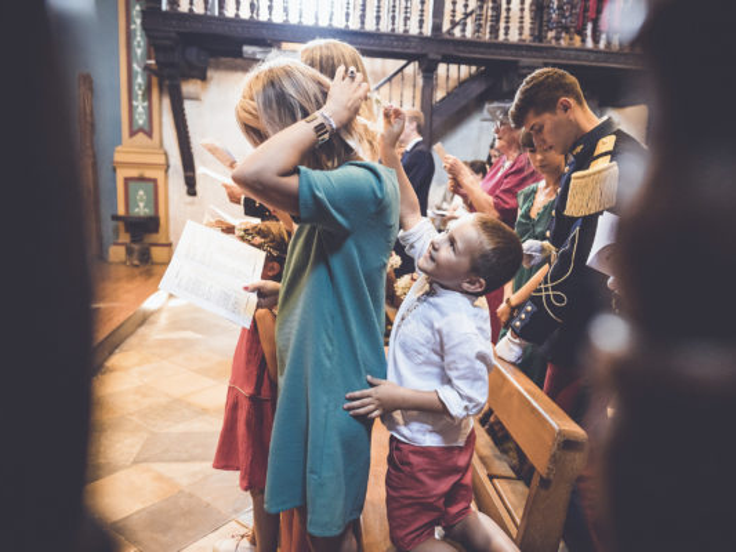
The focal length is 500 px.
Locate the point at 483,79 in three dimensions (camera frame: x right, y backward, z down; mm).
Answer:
(1683, -7168, -2849)

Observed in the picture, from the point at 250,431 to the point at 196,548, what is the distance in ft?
2.41

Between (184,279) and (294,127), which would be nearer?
(294,127)

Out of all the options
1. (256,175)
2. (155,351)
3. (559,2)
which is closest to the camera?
(256,175)

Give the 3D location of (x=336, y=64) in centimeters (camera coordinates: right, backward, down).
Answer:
(-9, -138, -59)

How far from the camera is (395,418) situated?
1.24 meters

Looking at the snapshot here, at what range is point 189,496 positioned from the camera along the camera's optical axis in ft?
7.48

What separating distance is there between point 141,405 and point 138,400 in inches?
2.9

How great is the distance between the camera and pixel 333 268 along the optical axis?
1.09 m

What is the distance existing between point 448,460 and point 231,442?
0.82 metres

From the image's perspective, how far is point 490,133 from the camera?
787cm

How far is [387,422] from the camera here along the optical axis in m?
1.25

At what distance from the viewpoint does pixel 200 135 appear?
24.7 ft

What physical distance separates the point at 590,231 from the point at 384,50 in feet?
18.4

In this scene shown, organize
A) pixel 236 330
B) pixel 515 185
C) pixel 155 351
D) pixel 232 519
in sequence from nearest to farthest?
pixel 232 519 < pixel 515 185 < pixel 155 351 < pixel 236 330

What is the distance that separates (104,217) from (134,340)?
3.70 meters

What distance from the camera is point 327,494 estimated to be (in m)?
1.08

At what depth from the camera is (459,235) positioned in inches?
48.6

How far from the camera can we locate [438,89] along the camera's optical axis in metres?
7.65

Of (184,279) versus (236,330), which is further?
(236,330)

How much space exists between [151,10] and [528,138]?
562cm

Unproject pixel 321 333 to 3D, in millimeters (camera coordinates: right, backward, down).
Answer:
(-102, -1090, 125)

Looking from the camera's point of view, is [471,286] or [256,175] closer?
[256,175]
